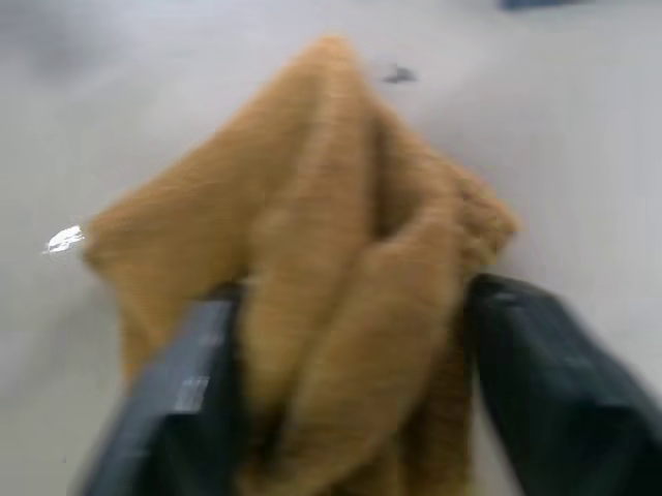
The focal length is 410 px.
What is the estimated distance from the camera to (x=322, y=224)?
2.92 inches

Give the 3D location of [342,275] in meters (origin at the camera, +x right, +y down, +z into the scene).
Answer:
(0.003, 0.005, 0.071)

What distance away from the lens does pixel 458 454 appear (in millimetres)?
77

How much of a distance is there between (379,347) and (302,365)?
0.044 feet

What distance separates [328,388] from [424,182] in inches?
1.71

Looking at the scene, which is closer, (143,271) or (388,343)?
(388,343)

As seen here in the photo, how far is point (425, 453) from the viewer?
77 millimetres

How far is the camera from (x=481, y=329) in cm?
7.9

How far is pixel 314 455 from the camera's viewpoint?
0.223ft

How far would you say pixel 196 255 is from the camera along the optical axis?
9.2 centimetres

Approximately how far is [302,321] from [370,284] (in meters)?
0.01

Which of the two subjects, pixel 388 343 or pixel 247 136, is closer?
pixel 388 343

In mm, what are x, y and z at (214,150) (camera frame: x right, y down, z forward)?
(-25, -22, 93)

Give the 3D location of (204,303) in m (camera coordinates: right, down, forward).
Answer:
(-0.023, 0.011, 0.079)

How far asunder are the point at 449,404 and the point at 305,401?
0.099ft

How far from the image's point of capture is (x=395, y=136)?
89 millimetres

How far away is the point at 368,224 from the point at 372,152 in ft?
0.06

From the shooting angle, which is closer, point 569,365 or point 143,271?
point 569,365

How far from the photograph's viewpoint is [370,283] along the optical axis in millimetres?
69

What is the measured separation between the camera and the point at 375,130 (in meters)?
0.09
